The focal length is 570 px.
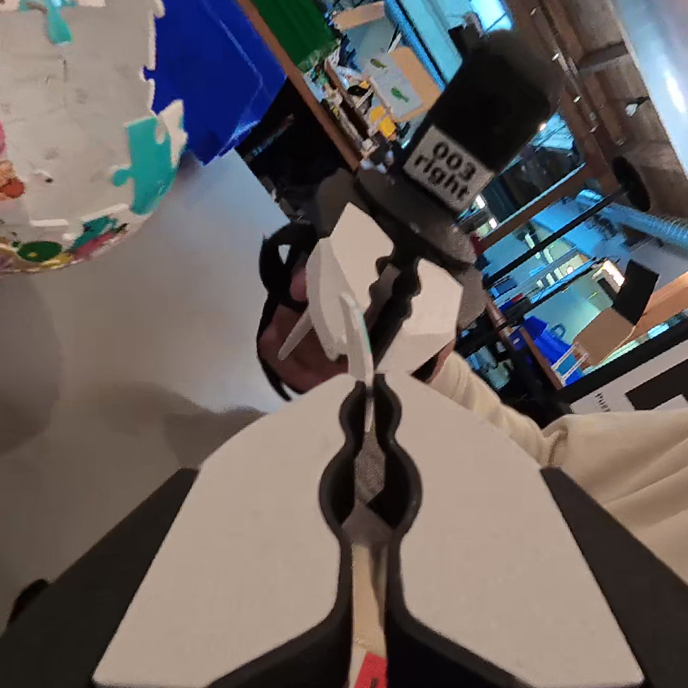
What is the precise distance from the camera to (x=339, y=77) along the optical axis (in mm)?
2859

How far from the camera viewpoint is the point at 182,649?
0.208 feet

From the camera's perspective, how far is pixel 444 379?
38.9cm

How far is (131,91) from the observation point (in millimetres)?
164

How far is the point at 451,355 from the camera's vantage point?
0.404 m

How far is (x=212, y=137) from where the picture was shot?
0.461 meters

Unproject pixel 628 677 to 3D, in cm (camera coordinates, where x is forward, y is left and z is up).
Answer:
(5.7, -3.2, -3.8)

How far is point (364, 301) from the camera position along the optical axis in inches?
8.12

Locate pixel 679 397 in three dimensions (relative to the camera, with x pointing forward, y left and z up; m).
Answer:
(0.696, -0.433, -0.072)

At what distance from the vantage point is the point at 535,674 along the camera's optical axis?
58 mm

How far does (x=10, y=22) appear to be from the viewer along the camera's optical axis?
0.136 metres
